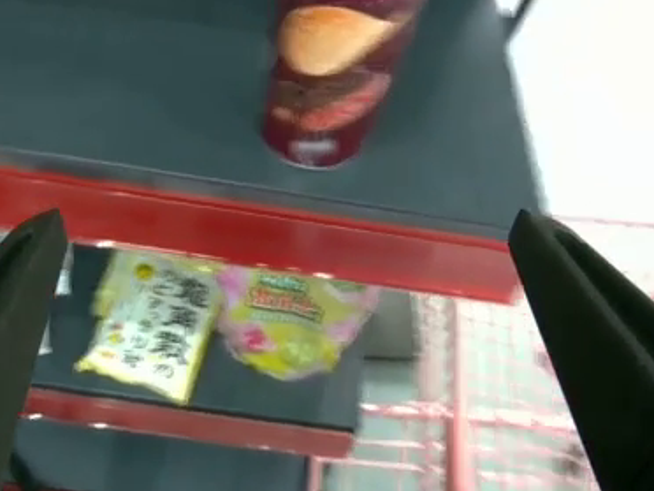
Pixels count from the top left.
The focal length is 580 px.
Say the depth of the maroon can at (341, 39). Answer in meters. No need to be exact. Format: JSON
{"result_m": 0.26}
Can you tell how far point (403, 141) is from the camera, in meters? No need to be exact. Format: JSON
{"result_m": 0.35}
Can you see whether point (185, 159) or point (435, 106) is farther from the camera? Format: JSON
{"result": "point (435, 106)"}
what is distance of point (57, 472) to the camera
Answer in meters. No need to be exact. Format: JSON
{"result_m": 0.94}
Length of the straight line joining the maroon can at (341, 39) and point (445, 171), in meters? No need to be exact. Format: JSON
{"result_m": 0.12}
